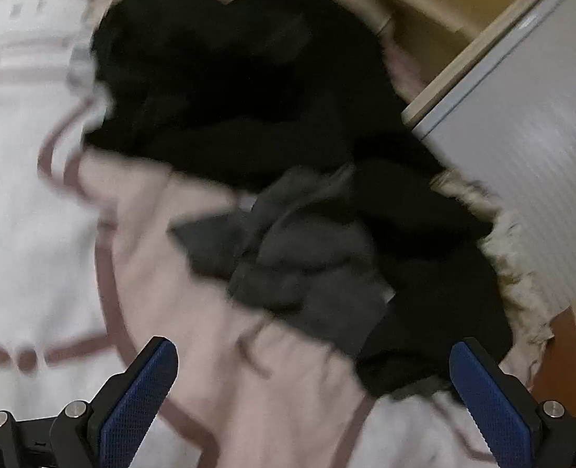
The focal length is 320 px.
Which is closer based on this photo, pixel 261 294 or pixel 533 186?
pixel 261 294

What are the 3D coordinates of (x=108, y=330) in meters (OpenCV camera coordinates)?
(-0.083, 0.043, 0.127)

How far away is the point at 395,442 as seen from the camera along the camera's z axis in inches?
6.65

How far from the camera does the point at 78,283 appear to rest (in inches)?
5.18

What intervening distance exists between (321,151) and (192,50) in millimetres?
137

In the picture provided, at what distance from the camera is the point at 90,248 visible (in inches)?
5.80

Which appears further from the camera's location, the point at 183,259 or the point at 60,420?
the point at 183,259

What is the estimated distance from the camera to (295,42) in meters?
0.241

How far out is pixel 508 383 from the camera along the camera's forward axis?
67 mm

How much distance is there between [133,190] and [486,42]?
0.743 meters

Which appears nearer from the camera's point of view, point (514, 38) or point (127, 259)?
point (127, 259)

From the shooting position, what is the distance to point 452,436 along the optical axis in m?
0.194

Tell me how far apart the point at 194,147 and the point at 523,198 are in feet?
1.997

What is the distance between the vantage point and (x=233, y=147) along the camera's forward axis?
0.235 metres

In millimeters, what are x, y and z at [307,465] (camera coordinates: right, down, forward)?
(7, 116, 133)

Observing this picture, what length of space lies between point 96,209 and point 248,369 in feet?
0.406

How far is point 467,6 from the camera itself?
0.734 m

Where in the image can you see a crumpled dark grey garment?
[308,254]
